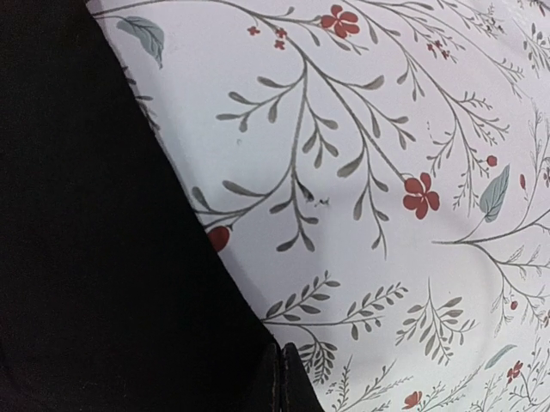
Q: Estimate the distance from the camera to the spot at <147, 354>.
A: approximately 0.089 m
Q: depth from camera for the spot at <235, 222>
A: approximately 0.095 m
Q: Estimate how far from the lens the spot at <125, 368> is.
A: approximately 0.087 m
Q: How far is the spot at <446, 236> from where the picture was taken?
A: approximately 0.110 m
